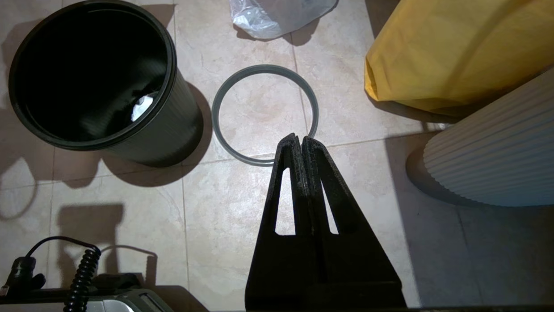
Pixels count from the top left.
the point at (230, 274) depth (meters) ... 0.61
the point at (404, 155) distance to camera (meters) ... 0.67
dist the point at (230, 274) to the point at (372, 38) (meters) ... 0.67
the point at (131, 211) / the point at (145, 72) distance (meters) ... 0.32
distance from camera to the point at (372, 38) (meters) ... 0.74
camera-to-point at (145, 72) distance (meters) ... 0.63
the point at (520, 118) distance from viewpoint (meters) ... 0.34
